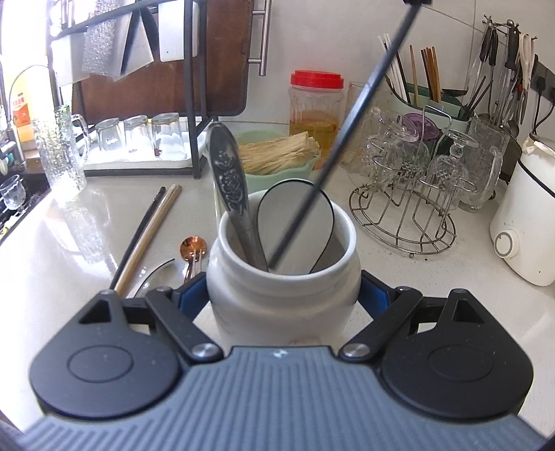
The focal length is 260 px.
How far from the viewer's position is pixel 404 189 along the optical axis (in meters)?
0.37

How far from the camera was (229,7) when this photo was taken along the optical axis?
0.35m

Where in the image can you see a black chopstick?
(347, 138)

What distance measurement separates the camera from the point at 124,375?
41mm

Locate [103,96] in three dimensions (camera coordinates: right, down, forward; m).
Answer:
(-0.367, -0.243, 0.397)

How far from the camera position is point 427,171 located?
0.33 m

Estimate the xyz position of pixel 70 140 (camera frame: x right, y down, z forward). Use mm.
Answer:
(-365, -127, 322)

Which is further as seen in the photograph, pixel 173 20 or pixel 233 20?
pixel 233 20

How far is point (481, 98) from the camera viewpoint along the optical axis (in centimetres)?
37.3

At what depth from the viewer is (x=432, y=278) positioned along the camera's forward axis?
259mm

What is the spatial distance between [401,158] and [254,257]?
29.4 cm

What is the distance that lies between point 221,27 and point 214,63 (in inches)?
2.81

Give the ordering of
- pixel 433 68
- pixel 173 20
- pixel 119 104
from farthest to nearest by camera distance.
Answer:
pixel 119 104 > pixel 433 68 > pixel 173 20

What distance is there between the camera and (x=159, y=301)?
0.245 feet

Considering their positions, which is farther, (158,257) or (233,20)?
(233,20)

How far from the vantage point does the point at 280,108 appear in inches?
19.75

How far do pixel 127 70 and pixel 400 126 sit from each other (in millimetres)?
428

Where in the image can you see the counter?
[433,291]

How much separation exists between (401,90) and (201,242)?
0.39 metres

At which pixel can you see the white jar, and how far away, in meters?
(281, 295), 0.080 meters
